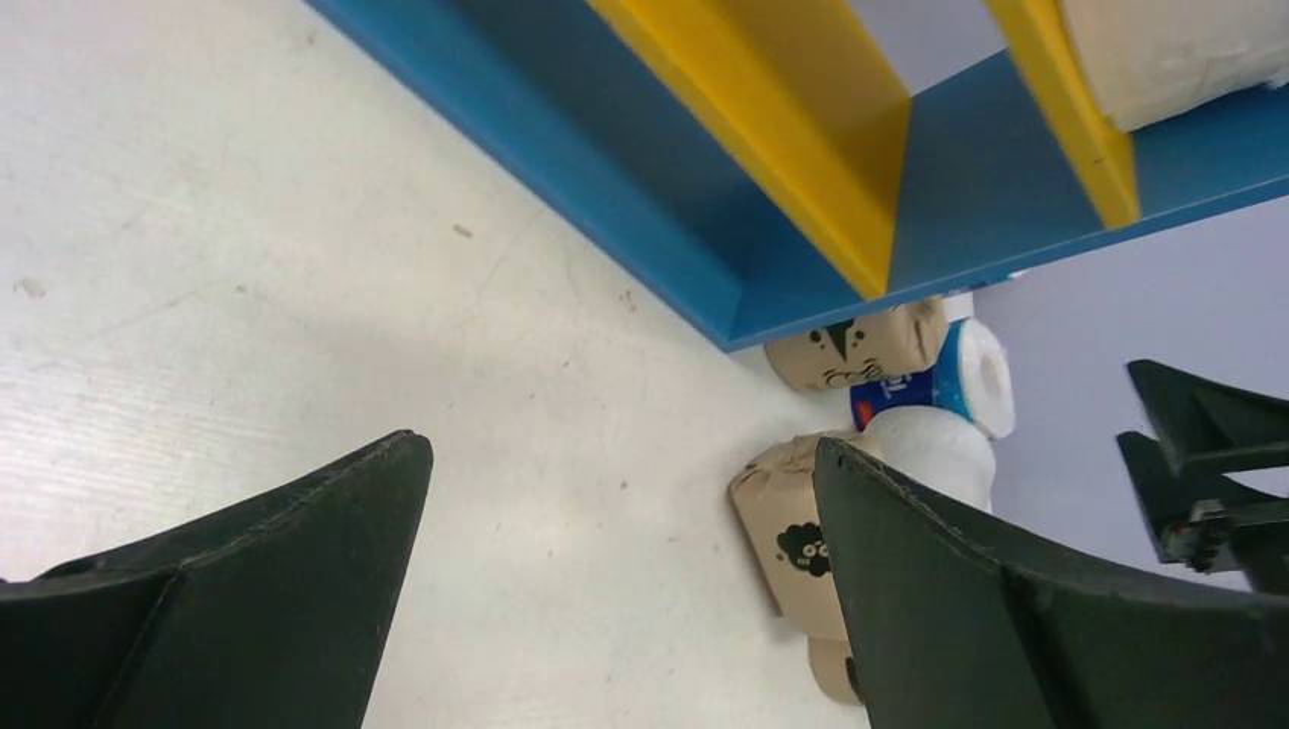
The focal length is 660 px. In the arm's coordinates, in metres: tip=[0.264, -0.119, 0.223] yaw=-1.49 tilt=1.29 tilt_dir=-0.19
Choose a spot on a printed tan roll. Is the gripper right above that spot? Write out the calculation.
Printed tan roll: pixel (883, 345)
Spot straight below the gripper: (319, 509)
Offset right in the picture ≈ 0.343 m
Offset up in the picture ≈ 0.136 m
Picture right, in the arm's axes = (cos(yaw), sin(yaw)) = (cos(-1.49), sin(-1.49)) = (0.081, -0.997)
Picture up, in the arm's axes = (-sin(yaw), cos(yaw)) = (0.997, 0.081)
Move = offset right · picture right + offset up · picture up = 0.343 · (0.081, -0.997) + 0.136 · (0.997, 0.081) = (0.163, -0.331) m
New position = tip + move = (0.264, -0.119) + (0.163, -0.331) = (0.427, -0.450) m
Length of the move = √(0.163² + (-0.331)²) = 0.369 m
Lined up (within 0.02 m)? 0.369 ≥ 0.02, so no
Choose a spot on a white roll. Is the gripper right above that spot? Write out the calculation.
White roll: pixel (932, 447)
Spot straight below the gripper: (319, 509)
Offset right in the picture ≈ 0.427 m
Offset up in the picture ≈ 0.072 m
Picture right, in the arm's axes = (cos(yaw), sin(yaw)) = (cos(-1.49), sin(-1.49)) = (0.081, -0.997)
Picture up, in the arm's axes = (-sin(yaw), cos(yaw)) = (0.997, 0.081)
Move = offset right · picture right + offset up · picture up = 0.427 · (0.081, -0.997) + 0.072 · (0.997, 0.081) = (0.106, -0.420) m
New position = tip + move = (0.264, -0.119) + (0.106, -0.420) = (0.370, -0.539) m
Length of the move = √(0.106² + (-0.420)²) = 0.433 m
Lined up (within 0.02 m)? 0.433 ≥ 0.02, so no
